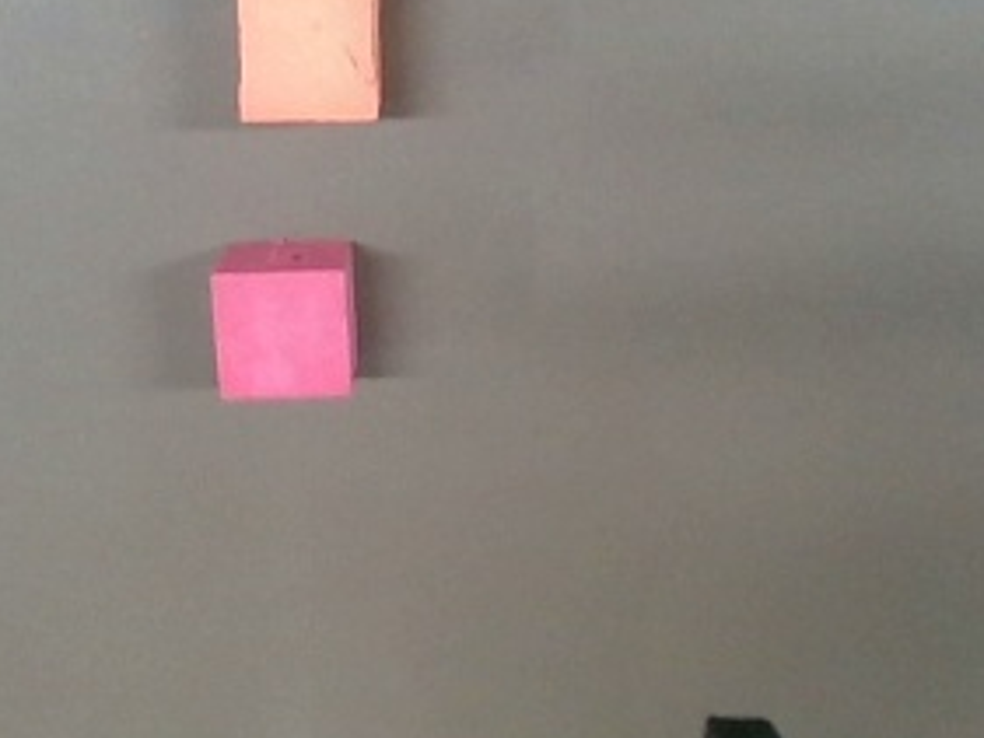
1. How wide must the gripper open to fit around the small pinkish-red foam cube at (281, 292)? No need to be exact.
6cm
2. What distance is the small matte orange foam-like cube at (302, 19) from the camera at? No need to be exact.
57cm
